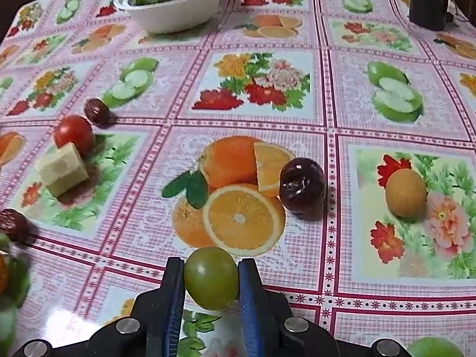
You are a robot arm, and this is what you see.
In camera directions, the black cup near 428,5 must be moved to the dark red fruit near 301,186 by 24.0 cm left, 23.7 cm down and 11.9 cm back.
From the camera's view, relative to the small green round fruit near 212,281, the dark red fruit near 301,186 is on the right.
the depth move for the black cup to reach the small green round fruit near 212,281, relative to the camera, is closer
The vertical direction in the picture that takes the small green round fruit near 212,281 to the black cup is up.
